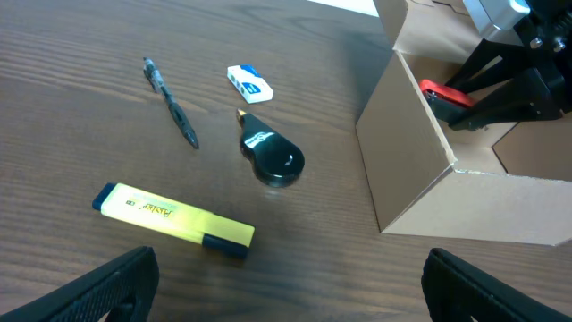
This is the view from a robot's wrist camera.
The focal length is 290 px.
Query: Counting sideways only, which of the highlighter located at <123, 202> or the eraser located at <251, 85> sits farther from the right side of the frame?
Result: the highlighter
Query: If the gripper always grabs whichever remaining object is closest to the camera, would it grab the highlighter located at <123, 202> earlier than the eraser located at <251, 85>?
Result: yes
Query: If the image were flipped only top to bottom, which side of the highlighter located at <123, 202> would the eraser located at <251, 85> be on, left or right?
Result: right
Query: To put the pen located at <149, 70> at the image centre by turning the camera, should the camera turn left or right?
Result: left
